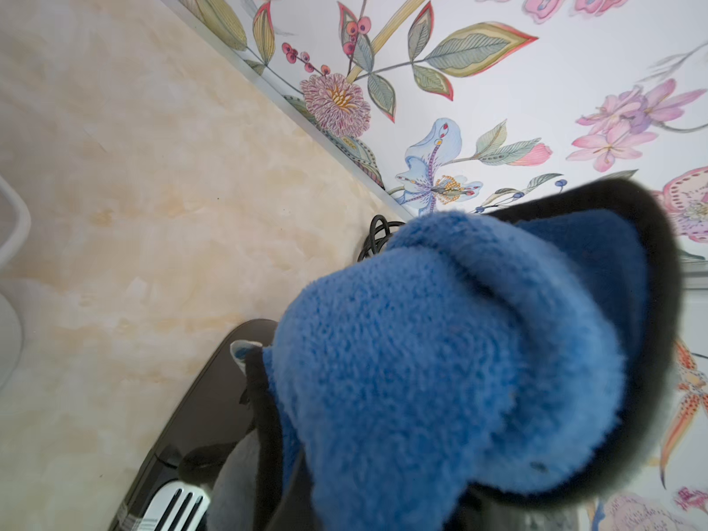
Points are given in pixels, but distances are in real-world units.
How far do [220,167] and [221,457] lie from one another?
22.8cm

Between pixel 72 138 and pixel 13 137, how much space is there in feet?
0.10

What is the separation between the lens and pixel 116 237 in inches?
8.72

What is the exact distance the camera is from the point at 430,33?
0.840ft

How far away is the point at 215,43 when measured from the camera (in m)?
0.30

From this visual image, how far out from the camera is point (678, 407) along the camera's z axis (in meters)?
0.42

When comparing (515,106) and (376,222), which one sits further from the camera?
(376,222)

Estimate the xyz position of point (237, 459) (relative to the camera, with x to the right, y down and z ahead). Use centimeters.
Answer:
(-2.8, 4.3, 7.1)

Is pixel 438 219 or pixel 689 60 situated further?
pixel 689 60

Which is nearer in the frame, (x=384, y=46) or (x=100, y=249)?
(x=100, y=249)

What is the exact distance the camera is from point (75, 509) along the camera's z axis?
196mm

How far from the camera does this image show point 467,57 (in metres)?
0.27

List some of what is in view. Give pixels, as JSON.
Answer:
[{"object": "blue cloth", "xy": [456, 359]}]

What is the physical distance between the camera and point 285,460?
0.08 metres

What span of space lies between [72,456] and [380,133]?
1.278 ft

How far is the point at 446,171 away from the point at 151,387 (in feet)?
1.26

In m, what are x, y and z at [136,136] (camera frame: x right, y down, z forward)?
(-0.181, -0.100, 0.236)

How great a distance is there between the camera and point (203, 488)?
0.686 ft
